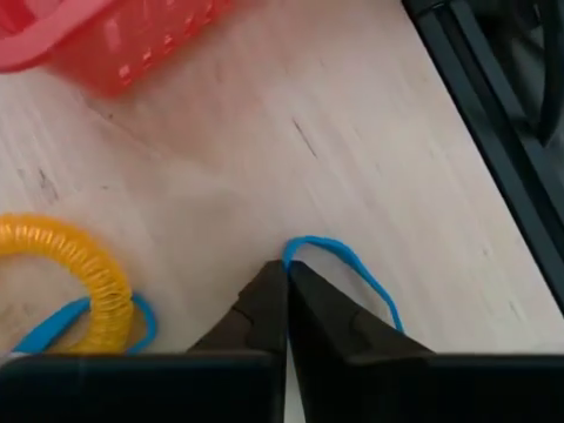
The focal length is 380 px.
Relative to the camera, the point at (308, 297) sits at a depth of 3.2 inches.
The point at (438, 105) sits 4.6 inches from the camera.
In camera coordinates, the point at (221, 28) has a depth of 4.2 inches.
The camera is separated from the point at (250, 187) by 4.1 inches.
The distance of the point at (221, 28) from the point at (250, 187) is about 1.8 inches.
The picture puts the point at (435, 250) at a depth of 4.5 inches.
